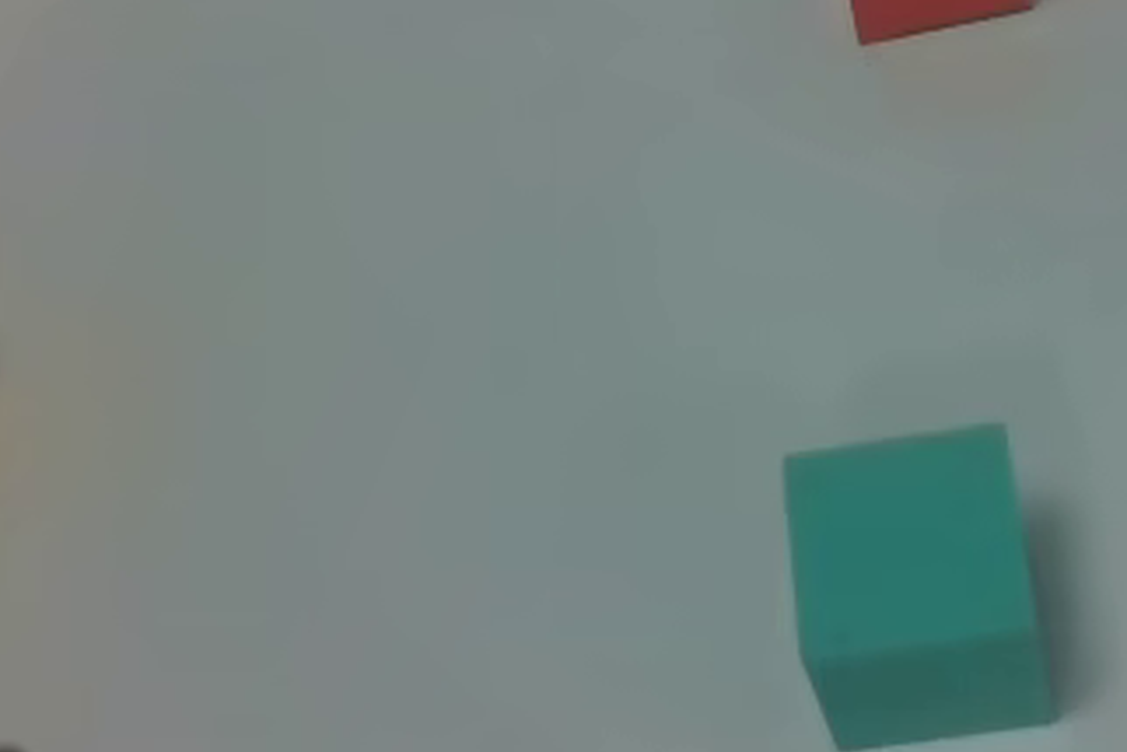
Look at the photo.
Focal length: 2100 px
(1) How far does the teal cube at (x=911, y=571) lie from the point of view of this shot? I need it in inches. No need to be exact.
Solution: The teal cube at (x=911, y=571) sits about 14 in away.
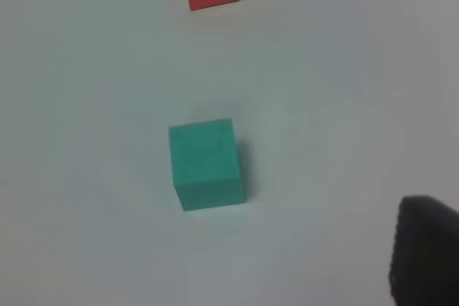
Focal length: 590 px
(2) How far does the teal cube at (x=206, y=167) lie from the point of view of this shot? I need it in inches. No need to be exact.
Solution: The teal cube at (x=206, y=167) sits about 14 in away.
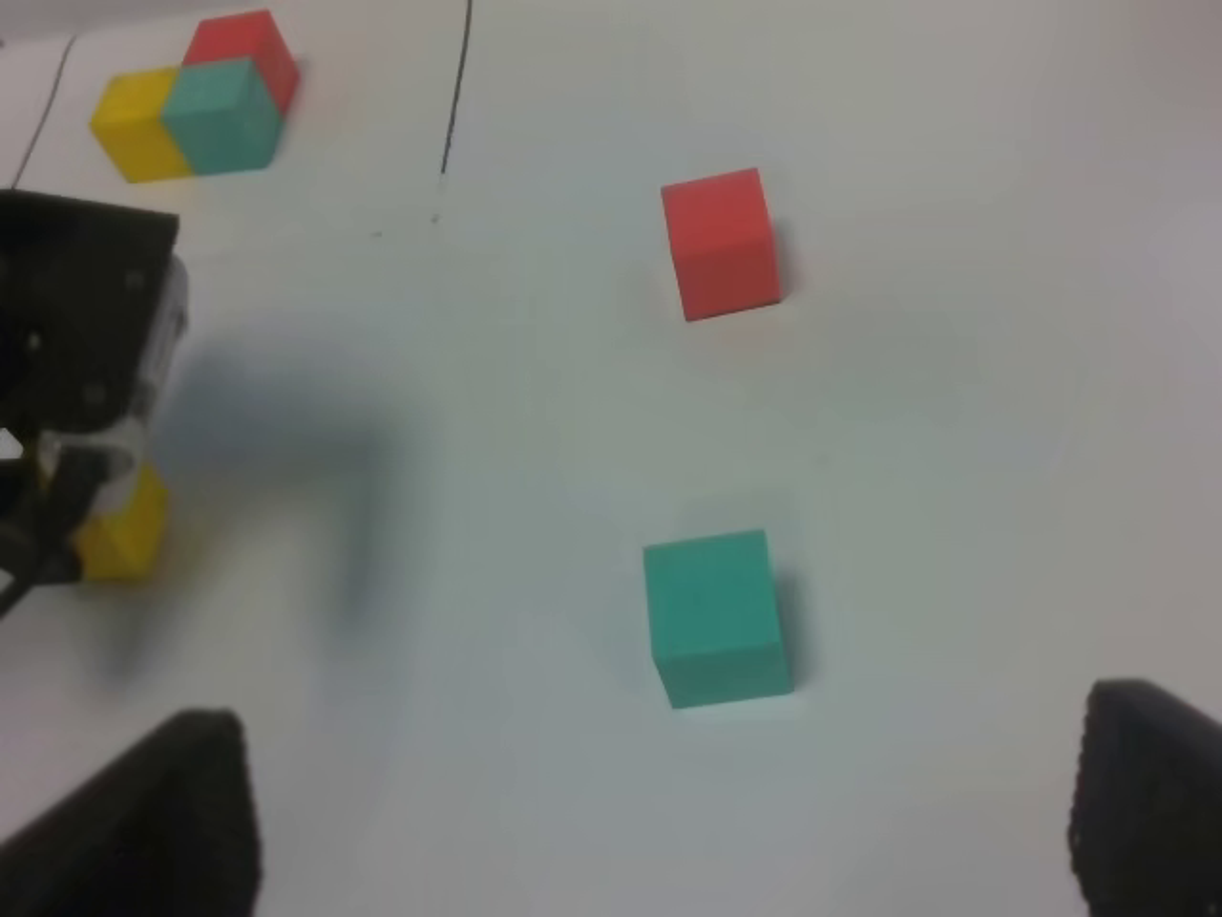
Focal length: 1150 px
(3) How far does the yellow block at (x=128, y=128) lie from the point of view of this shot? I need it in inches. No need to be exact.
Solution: The yellow block at (x=128, y=128) sits about 23 in away.
